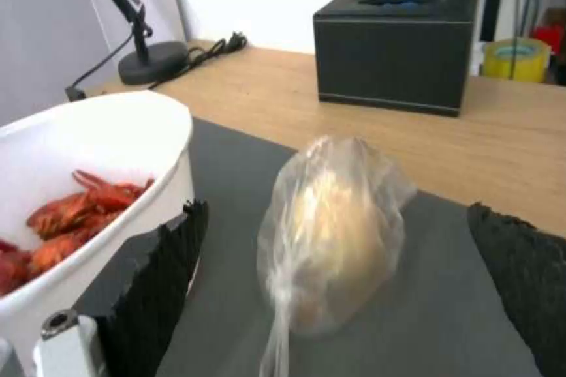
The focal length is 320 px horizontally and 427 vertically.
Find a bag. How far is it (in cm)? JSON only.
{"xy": [333, 231], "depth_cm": 21.7}
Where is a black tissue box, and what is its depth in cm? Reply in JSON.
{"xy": [398, 40], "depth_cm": 40.8}
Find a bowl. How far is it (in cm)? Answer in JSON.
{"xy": [79, 173], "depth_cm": 33.7}
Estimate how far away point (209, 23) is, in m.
0.801
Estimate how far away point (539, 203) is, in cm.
28.1
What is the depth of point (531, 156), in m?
0.325
